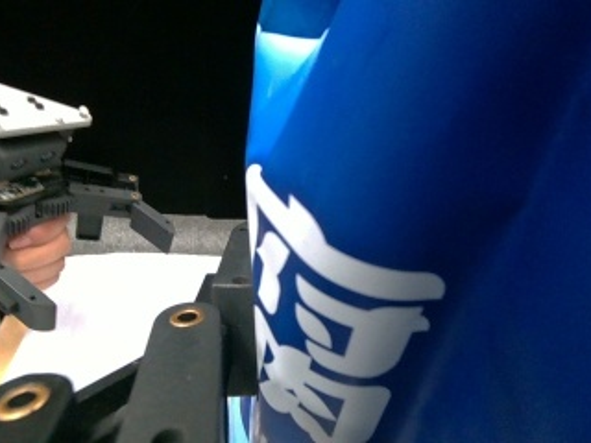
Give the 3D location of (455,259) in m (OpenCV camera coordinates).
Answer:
(0.019, 0.005, 0.048)

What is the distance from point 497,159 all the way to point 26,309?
23.5 cm

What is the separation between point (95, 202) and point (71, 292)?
147mm

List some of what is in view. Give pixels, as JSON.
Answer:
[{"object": "pouch", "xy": [460, 229]}]

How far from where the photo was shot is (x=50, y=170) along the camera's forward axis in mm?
272

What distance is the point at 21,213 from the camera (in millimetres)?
248

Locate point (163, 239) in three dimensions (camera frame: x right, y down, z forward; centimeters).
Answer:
(-9.6, 1.3, 29.1)

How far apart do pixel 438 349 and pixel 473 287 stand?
1.1 centimetres

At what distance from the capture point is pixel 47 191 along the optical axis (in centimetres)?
26.1

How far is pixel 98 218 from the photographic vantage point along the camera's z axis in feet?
0.96

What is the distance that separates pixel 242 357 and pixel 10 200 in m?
0.23

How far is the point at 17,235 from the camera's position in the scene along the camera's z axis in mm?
254

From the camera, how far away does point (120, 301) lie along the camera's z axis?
0.38 meters

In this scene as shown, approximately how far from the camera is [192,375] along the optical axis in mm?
59

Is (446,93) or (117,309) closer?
(446,93)

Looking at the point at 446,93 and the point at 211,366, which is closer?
the point at 446,93

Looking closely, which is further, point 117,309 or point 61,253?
point 117,309

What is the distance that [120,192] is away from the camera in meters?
0.29
